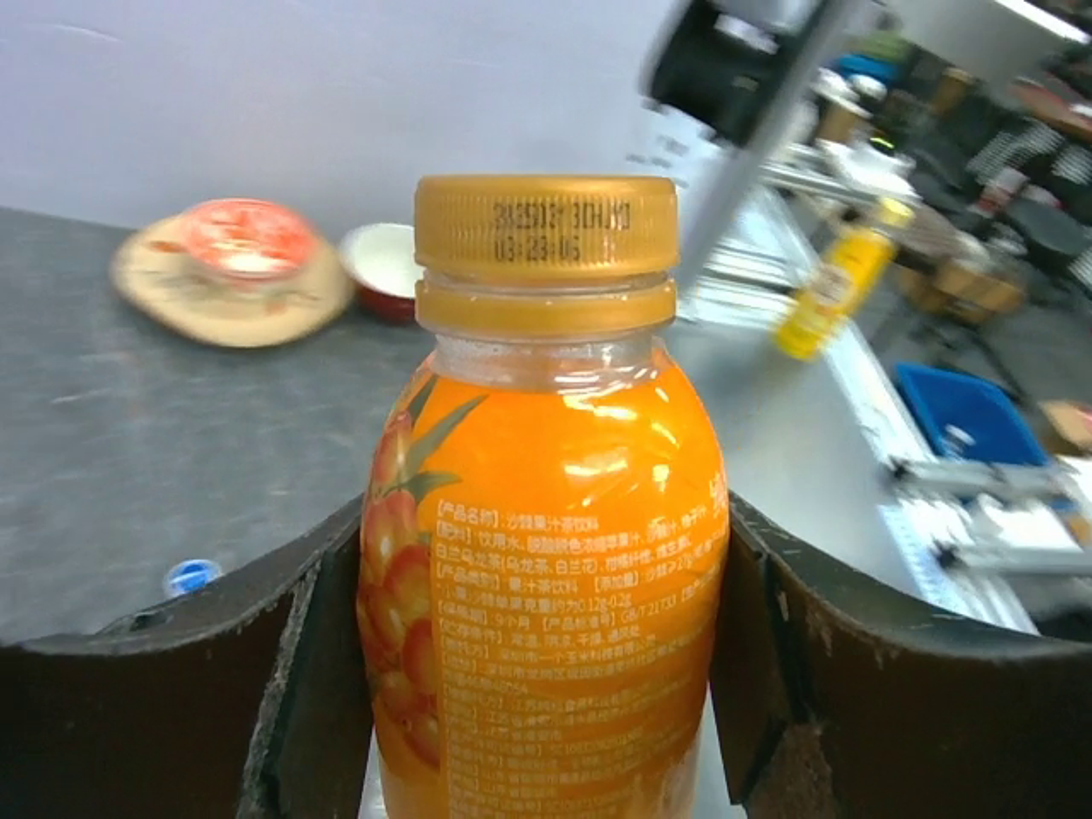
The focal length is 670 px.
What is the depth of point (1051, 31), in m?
0.79
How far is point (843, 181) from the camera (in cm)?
126.3
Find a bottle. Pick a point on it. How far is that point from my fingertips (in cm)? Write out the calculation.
Where the fingertips would meet: at (548, 495), depth ~ 14.9 cm
Bottle: at (543, 533), depth ~ 8.7 cm
Forward = object depth - fingertip depth = 8.7 - 14.9 = -6.2 cm
Right of the fingertips ~ 0.0 cm
Down from the fingertips ~ -0.3 cm
Straight-line distance = sqrt(forward**2 + right**2 + down**2) = sqrt((-6.2)**2 + 0.0**2 + (-0.3)**2) = 6.2 cm
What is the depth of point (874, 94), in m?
1.25
